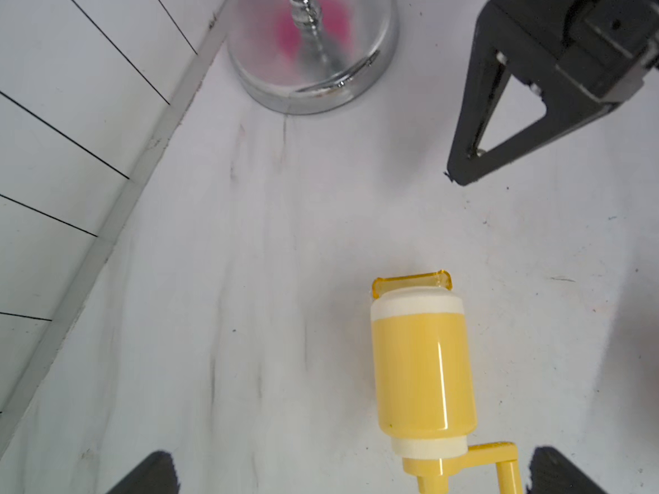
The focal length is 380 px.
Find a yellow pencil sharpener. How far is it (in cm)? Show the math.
Location: (428, 419)
Edges: (378, 419), (472, 384)
Size in the image = √((472 - 378)² + (419 - 384)²) = 100 px
Physical size ≈ 4.5 cm
Depth = focal length × physical size / size in the image = 380 × 4.5 / 100 = 17.1 cm
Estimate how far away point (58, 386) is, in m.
0.282
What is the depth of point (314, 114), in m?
0.300
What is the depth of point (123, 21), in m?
0.290
